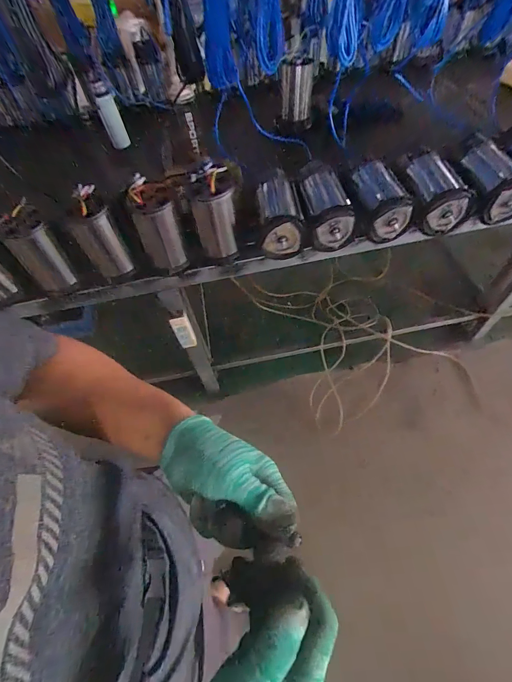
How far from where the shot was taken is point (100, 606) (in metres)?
0.277

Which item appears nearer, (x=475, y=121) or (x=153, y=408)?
(x=153, y=408)

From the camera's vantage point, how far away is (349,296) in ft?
5.541

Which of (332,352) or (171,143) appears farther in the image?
(332,352)

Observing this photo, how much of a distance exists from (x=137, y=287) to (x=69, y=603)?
0.802 m

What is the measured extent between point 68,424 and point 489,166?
3.612 feet

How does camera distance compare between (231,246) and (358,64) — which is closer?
(231,246)

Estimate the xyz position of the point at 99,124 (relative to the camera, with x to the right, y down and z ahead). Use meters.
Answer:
(-0.544, -0.756, 1.164)

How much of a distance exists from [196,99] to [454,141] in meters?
1.211

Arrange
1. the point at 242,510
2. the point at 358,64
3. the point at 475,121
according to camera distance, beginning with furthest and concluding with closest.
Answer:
the point at 475,121 → the point at 358,64 → the point at 242,510

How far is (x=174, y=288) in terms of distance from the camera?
3.176 feet

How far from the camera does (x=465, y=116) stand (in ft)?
4.611

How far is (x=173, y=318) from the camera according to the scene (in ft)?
3.422

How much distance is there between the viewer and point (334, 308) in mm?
1721

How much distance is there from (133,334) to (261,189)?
594 millimetres

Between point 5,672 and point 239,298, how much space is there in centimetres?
144.1

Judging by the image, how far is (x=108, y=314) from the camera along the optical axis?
1006 mm

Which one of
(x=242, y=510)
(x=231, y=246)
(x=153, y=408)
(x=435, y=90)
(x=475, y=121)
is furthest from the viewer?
(x=475, y=121)

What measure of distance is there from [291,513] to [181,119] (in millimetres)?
1170

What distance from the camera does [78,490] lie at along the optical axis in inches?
10.91

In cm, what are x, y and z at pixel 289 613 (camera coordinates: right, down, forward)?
(2.4, 19.7, 24.1)

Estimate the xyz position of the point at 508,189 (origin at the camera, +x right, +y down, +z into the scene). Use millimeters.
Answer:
(636, -383, 841)

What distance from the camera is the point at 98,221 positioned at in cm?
78.7
